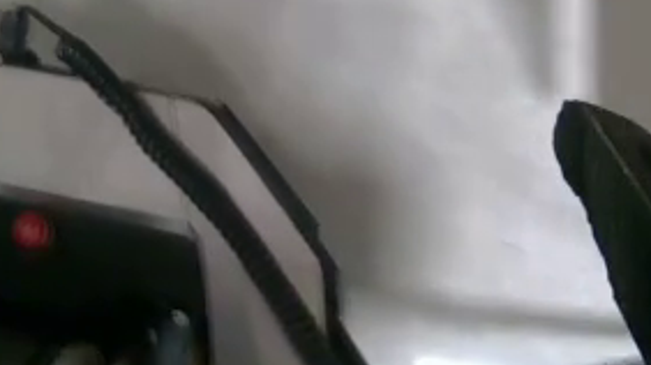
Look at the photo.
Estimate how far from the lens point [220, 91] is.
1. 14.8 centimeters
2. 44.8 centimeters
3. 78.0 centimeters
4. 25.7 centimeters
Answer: 3
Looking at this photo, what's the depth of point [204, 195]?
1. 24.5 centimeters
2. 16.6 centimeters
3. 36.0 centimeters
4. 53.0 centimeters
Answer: 4
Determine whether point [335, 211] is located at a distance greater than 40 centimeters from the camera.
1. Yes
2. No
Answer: 1
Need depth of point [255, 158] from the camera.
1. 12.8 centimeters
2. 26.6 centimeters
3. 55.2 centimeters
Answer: 3
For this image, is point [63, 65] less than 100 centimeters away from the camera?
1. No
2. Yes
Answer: 2
